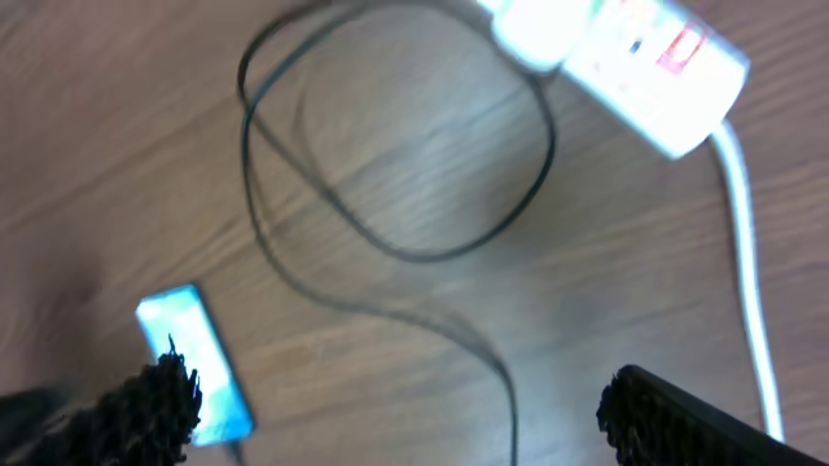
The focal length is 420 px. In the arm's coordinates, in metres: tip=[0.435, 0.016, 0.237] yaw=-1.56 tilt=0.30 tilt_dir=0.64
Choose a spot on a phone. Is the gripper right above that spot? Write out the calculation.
Phone: at (171, 311)
Where the gripper would land: (467, 219)
Offset right in the image ≈ -0.275 m
Offset up in the image ≈ -0.098 m
Image right, in the arm's axes = (cos(yaw), sin(yaw)) = (cos(-1.56), sin(-1.56)) = (0.011, -1.000)
Image up, in the arm's axes = (-sin(yaw), cos(yaw)) = (1.000, 0.011)
Move = offset right × image right + offset up × image up = -0.275 × (0.011, -1.000) + (-0.098) × (1.000, 0.011) = (-0.101, 0.274) m
Goal = tip + move = (0.435, 0.016) + (-0.101, 0.274) = (0.334, 0.290) m
Length of the move = √((-0.101)² + 0.274²) = 0.292 m
Lined up (within 0.02 m)? 0.292 ≥ 0.02, so no
